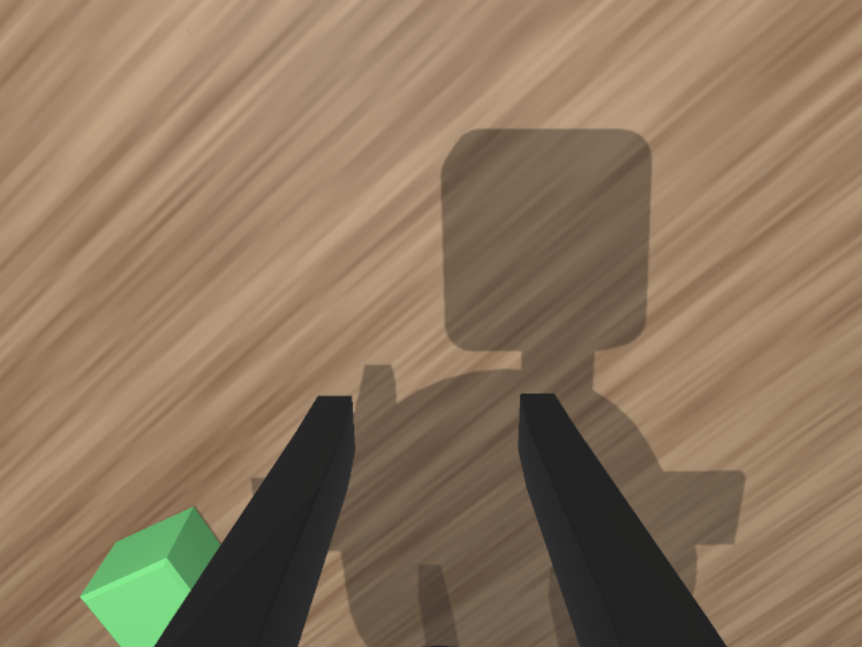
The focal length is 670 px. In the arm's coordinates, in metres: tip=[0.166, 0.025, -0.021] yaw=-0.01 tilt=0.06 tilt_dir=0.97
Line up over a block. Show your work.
Block: at (150, 577)
Going straight down, the gripper lands at: (428, 329)
Gap right in the image ~ -0.089 m
Gap up in the image ~ -0.070 m
Image right, in the arm's axes = (cos(yaw), sin(yaw)) = (cos(-0.01), sin(-0.01)) = (1.000, -0.010)
Image up, in the arm's axes = (-sin(yaw), cos(yaw)) = (0.010, 1.000)
Move = gap right * image right + gap up * image up = -0.089 * (1.000, -0.010) + (-0.070) * (0.010, 1.000) = (-0.090, -0.069) m
Target = tip + move = (0.166, 0.025) + (-0.090, -0.069) = (0.076, -0.044) m
Length of the move = sqrt((-0.090)**2 + (-0.069)**2) = 0.113 m
Already lined up (within 0.02 m)? 0.113 >= 0.02, so no
